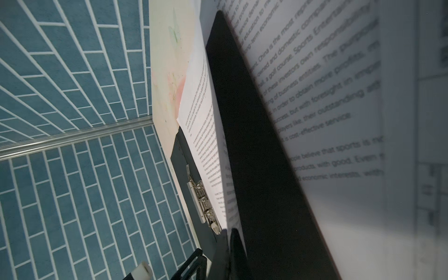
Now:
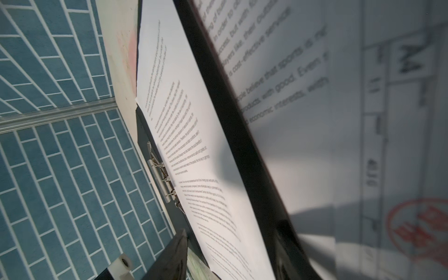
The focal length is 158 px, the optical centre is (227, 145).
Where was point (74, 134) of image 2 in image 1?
[116, 147]
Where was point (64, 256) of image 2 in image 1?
[101, 258]
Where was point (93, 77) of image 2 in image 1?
[137, 99]
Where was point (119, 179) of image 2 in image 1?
[150, 190]
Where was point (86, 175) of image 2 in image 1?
[124, 184]
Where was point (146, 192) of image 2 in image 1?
[173, 204]
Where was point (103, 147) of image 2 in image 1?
[139, 159]
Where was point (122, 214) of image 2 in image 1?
[151, 223]
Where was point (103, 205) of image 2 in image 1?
[135, 213]
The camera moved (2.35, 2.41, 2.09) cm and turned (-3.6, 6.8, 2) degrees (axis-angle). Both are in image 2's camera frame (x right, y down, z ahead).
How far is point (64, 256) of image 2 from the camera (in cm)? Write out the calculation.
Match in image 1: (101, 258)
Lens distortion: small, but non-square pixels can throw off triangulation
Estimated depth ≈ 49.8 cm
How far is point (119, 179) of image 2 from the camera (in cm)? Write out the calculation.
Match in image 1: (150, 190)
Lens distortion: small
Corrected for the turn = (150, 190) rotated by (3.6, -6.8, -2) degrees = (128, 185)
Shift in x = 128 - 119 = 9 px, too small to triangulate
Estimated depth ≈ 61.5 cm
